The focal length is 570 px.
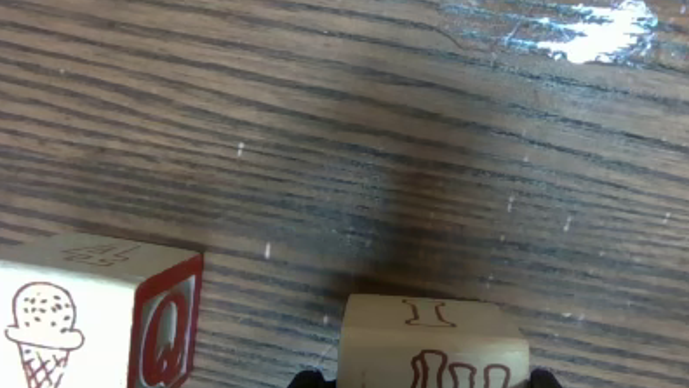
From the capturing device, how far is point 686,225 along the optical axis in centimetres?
11.2

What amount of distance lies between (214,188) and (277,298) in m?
0.03

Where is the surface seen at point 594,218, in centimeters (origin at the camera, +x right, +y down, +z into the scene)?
(5.3, 0.5, 11.5)

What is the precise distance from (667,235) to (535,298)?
0.03m

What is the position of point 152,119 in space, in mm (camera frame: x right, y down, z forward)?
(-41, -16, 129)

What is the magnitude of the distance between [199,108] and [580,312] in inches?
3.67

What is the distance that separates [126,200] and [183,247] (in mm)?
16

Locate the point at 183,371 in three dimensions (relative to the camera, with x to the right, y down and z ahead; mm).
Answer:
(-35, 39, 127)

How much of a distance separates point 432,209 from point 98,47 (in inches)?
3.16

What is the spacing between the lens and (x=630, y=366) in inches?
4.55

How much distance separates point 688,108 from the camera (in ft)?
0.36

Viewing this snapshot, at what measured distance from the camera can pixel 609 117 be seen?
113mm

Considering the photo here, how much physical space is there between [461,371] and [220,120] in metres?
0.08

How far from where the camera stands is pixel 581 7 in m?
0.11

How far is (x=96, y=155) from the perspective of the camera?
13.1cm

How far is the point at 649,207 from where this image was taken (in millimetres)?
113

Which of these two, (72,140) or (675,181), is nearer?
(675,181)

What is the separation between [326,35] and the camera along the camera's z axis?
4.76 inches

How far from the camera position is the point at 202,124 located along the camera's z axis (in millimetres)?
127
